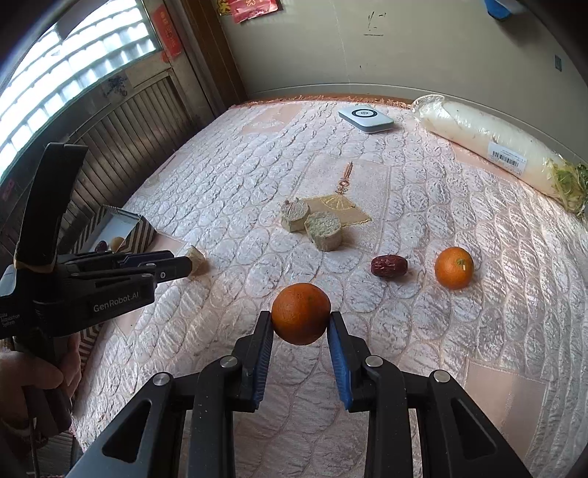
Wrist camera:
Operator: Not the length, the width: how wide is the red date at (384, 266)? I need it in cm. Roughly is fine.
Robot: roughly 2 centimeters
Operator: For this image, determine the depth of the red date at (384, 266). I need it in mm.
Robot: roughly 160 millimeters
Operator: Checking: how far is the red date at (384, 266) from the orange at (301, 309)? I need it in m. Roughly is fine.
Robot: roughly 0.08 meters
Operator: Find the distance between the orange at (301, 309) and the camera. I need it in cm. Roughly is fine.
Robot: roughly 11 centimeters
